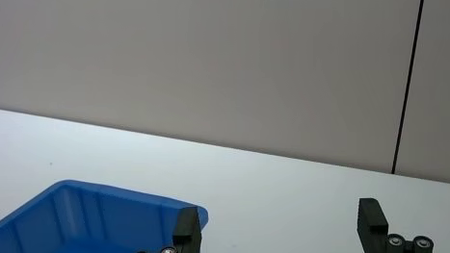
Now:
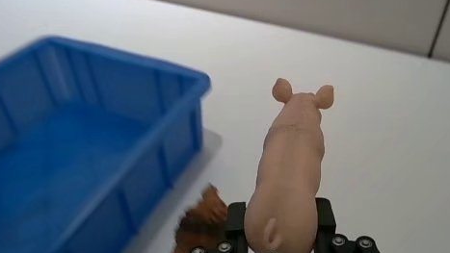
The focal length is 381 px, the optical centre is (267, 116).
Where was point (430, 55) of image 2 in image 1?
[393, 171]
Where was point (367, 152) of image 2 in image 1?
out of view
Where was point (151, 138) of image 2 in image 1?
out of view
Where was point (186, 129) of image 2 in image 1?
out of view
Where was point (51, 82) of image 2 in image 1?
[62, 221]
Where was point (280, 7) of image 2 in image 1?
[262, 136]
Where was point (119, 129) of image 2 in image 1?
out of view
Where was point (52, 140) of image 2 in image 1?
out of view
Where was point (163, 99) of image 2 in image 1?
[165, 231]
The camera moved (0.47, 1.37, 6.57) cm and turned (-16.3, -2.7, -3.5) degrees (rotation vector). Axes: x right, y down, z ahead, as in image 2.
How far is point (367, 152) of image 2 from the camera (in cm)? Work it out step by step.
In image 1: out of view, so can't triangulate
Depth ≈ 35.6 cm
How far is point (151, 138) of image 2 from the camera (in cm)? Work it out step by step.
In image 1: out of view, so can't triangulate
Depth ≈ 25.7 cm
